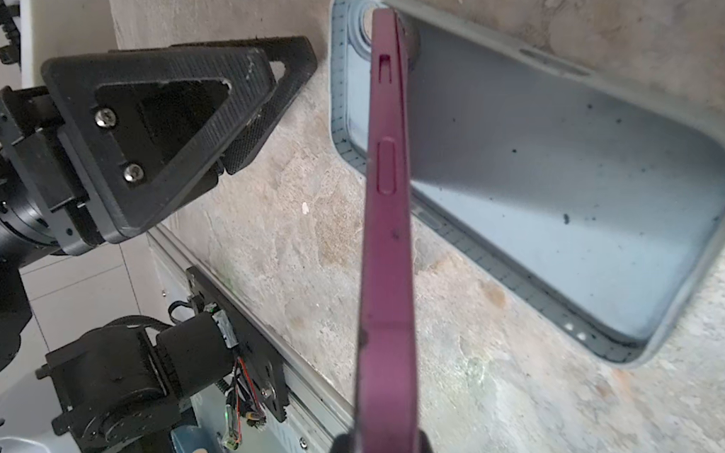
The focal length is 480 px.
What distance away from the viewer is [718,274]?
0.391ft

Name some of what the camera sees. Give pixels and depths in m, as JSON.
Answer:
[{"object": "phone case", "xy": [560, 173], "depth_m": 0.144}]

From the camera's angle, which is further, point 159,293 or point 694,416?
point 159,293

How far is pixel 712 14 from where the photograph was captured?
0.101 meters

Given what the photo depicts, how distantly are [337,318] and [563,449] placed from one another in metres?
0.152

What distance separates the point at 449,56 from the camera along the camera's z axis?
161 millimetres

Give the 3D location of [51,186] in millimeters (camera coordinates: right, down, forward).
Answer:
(-118, -15, 181)

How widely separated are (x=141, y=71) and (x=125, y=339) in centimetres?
31.0

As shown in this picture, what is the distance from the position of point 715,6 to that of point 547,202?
0.218ft

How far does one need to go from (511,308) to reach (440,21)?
100 mm

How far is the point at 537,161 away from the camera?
0.148 m

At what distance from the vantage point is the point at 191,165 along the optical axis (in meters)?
0.179

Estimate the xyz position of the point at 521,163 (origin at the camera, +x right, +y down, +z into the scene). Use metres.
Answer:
(0.052, -0.019, 0.153)

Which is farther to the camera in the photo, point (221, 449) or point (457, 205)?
point (221, 449)

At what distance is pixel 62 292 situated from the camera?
0.678 m

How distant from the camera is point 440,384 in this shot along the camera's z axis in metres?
0.235

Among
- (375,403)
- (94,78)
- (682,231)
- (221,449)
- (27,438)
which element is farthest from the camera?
(221,449)

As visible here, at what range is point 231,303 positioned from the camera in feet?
1.553
